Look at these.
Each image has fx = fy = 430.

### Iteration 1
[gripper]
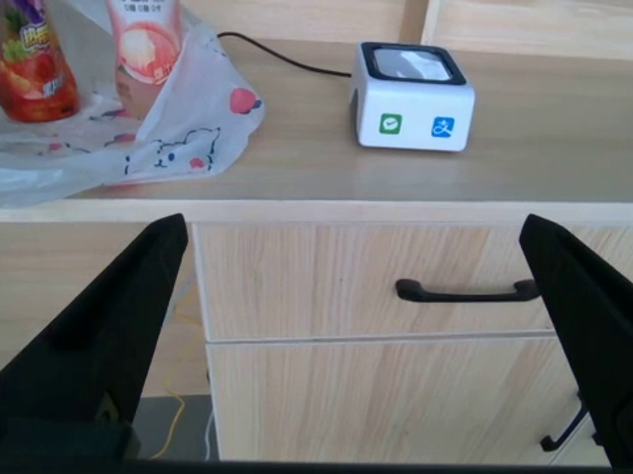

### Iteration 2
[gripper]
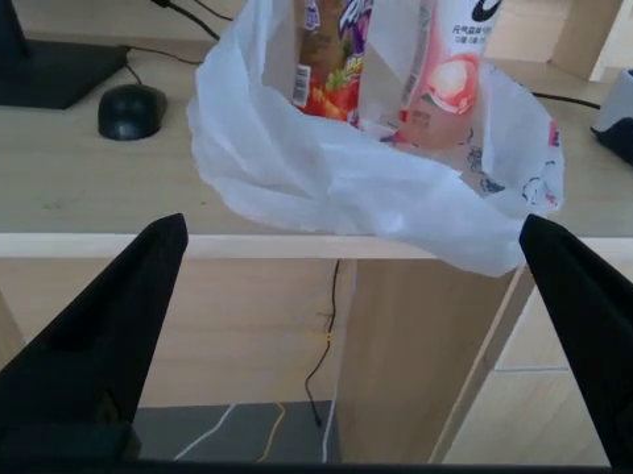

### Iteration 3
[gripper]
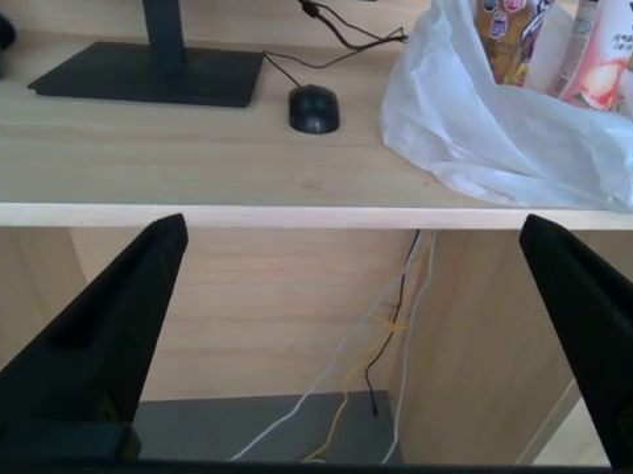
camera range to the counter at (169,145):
383 mm
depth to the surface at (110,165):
345 mm
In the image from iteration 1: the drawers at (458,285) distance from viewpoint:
378 mm
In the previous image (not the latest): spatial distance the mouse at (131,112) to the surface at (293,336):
750 mm
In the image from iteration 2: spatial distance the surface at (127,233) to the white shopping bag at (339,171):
152 mm
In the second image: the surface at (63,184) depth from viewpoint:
311 mm
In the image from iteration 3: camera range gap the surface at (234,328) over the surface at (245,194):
732 mm
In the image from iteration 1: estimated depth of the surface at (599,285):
98 mm
